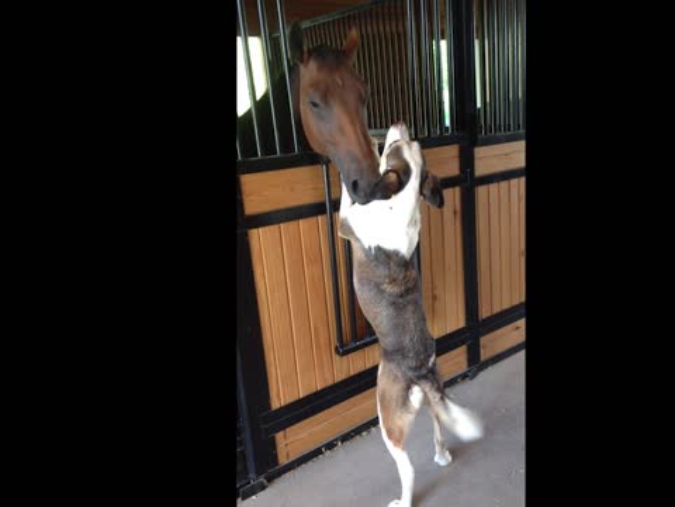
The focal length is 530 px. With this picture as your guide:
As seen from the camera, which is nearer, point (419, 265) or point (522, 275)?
point (419, 265)

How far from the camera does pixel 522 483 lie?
1.90 metres

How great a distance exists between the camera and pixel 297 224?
1990 millimetres

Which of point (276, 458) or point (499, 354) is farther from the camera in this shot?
point (499, 354)

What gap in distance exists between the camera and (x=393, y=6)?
8.85 feet

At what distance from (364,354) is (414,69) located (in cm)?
121

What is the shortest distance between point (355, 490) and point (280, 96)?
1519 mm

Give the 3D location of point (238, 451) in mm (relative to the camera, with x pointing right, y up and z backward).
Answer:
(-372, -744, -2039)

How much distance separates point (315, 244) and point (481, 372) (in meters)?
1.24

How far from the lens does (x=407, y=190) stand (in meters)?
1.44

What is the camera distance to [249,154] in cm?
210

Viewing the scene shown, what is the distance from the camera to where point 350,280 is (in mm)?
2173

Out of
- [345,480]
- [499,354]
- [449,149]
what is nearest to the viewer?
[345,480]

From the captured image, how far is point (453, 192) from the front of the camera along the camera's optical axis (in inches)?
96.4

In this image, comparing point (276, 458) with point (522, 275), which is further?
point (522, 275)

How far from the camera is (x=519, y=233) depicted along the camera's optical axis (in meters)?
2.83

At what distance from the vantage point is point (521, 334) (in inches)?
115

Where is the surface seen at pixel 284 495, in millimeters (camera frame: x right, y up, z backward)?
(-193, -888, -1980)

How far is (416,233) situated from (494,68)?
1.39m

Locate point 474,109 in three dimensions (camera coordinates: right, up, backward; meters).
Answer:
(0.63, 0.67, -2.42)

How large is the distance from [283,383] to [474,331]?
1095 millimetres

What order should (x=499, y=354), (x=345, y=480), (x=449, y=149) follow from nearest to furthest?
(x=345, y=480), (x=449, y=149), (x=499, y=354)

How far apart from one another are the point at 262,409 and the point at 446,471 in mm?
736
